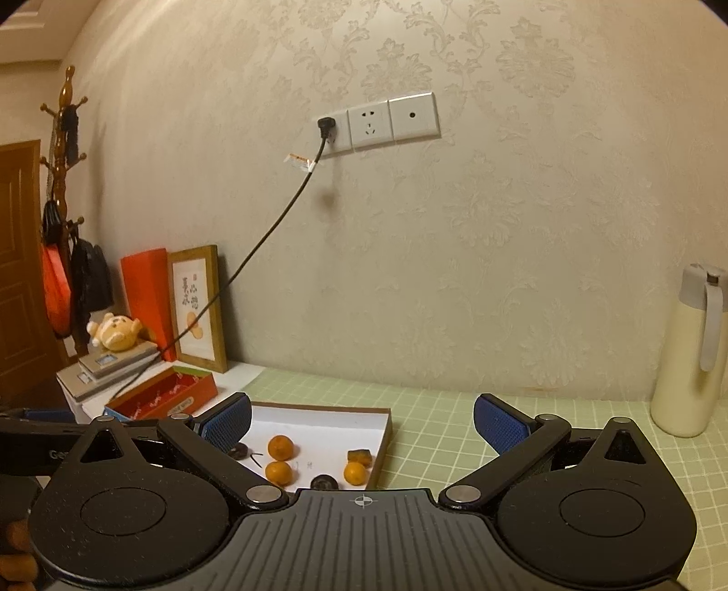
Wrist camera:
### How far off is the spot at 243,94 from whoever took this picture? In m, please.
Roughly 0.683 meters from the viewpoint.

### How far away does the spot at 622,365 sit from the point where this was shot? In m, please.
It's 0.499 meters away.

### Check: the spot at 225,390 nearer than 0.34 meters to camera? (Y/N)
N

